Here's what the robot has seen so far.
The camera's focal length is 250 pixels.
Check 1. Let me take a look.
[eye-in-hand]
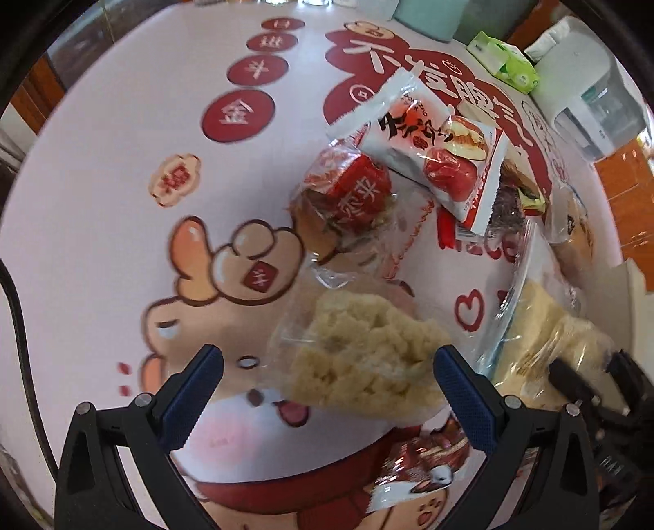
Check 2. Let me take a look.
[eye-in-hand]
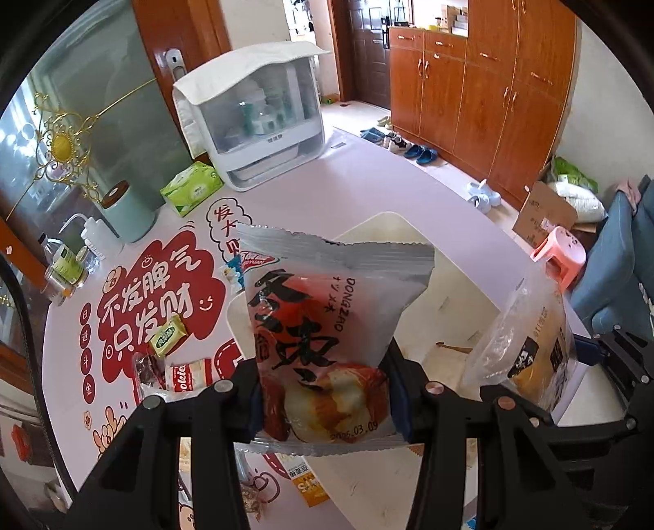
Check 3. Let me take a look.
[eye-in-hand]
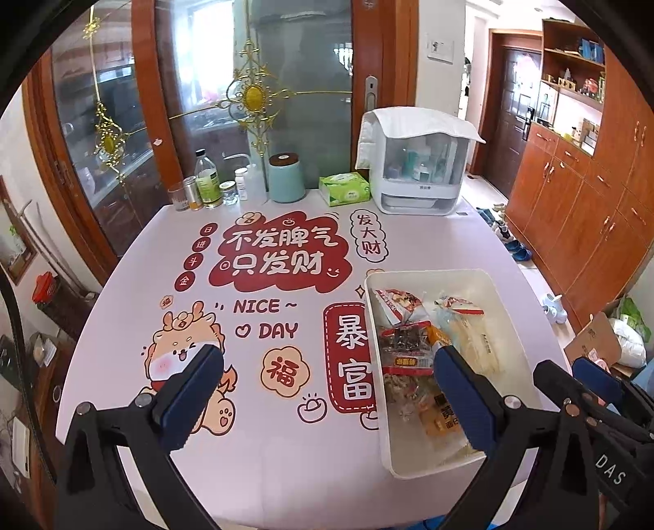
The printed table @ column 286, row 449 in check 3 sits 11.7 in from the camera.
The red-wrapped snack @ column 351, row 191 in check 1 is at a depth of 5.1 in.
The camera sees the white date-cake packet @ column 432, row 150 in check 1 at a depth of 5.6 in.
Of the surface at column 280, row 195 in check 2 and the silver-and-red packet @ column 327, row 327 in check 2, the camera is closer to the silver-and-red packet @ column 327, row 327 in check 2.
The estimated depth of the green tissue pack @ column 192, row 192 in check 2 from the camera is 19.3 in.
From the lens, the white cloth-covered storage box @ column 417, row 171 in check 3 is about 23.3 in away.
